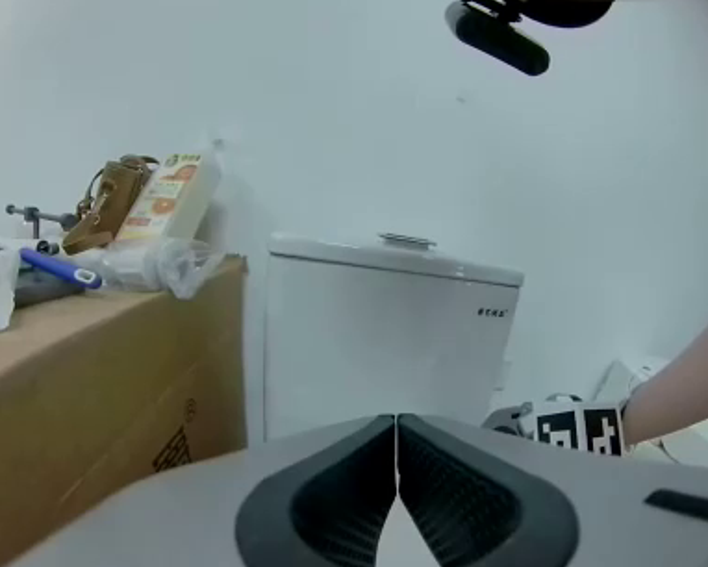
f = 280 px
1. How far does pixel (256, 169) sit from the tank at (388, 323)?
approximately 0.404m
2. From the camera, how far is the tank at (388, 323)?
approximately 0.355m
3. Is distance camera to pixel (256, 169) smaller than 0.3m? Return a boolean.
false
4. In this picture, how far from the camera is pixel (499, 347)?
approximately 0.366m
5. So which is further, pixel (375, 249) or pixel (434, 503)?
pixel (375, 249)
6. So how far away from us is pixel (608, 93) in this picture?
approximately 0.477m
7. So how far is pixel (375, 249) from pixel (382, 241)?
approximately 0.051m
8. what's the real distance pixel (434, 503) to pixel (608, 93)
approximately 0.962m
